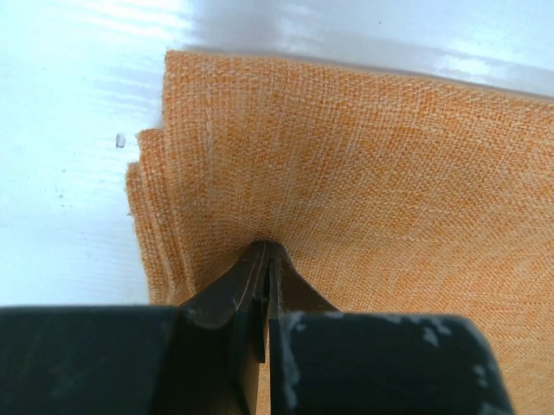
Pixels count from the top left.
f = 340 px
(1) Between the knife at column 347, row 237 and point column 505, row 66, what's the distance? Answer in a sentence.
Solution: No knife in view, so I can't say.
